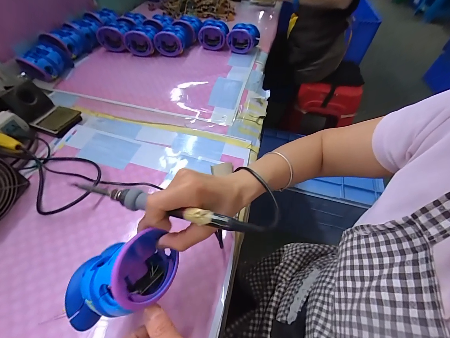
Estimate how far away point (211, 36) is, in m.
0.652
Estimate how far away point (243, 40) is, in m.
0.658
